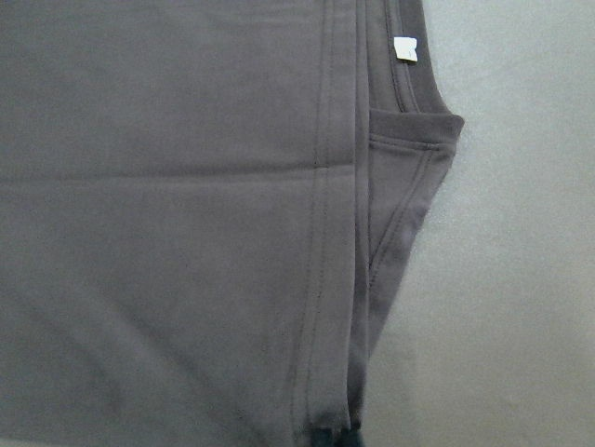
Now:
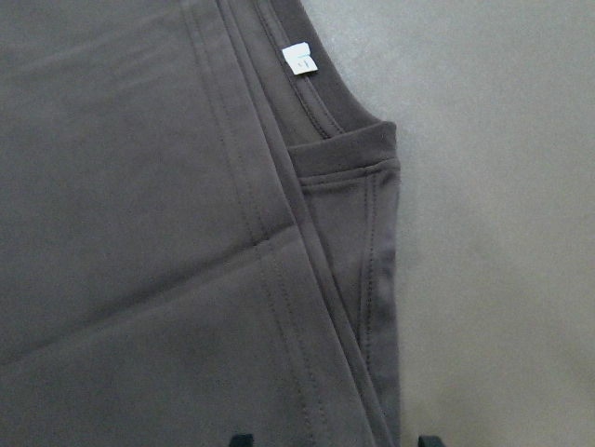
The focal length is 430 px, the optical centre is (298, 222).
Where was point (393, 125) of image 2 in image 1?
[462, 120]
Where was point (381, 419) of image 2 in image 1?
[365, 328]
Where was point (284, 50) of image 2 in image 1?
[395, 38]
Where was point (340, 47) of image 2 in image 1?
[442, 53]
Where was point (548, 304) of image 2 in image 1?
[537, 297]
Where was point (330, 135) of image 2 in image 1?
[407, 110]
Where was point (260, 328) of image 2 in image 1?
[295, 226]
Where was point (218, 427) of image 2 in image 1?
[233, 284]
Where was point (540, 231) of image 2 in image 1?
[553, 242]
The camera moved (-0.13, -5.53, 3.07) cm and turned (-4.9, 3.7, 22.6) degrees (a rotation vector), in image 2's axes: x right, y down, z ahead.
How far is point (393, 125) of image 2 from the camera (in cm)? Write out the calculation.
Match in image 1: (462, 120)
Lens distortion: small
With the camera's turn undone = (462, 120) rotated by (4.9, -3.7, -22.6) degrees = (377, 32)
Parallax in y = 32 − 125 = -93 px
Pixels from centre = 32 − 222 = -190 px
Depth = (focal length × move down − pixels from centre × move ahead) / parallax = (430 × (-5.53) − (-190) × 3.07) / (-93) = (-2377.9 − (-583.3)) / (-93) = -1794.6 / (-93) = 19.3 cm
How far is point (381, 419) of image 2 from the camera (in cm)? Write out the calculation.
Match in image 1: (365, 328)
Lens distortion: small
With the camera's turn undone = (365, 328) rotated by (4.9, -3.7, -22.6) degrees = (364, 262)
Parallax in y = 262 − 419 = -157 px
Pixels from centre = 262 − 222 = 40 px
Depth = (focal length × move down − pixels from centre × move ahead) / parallax = (430 × (-5.53) − 40 × 3.07) / (-157) = (-2377.9 − 122.8) / (-157) = -2500.7 / (-157) = 15.9 cm
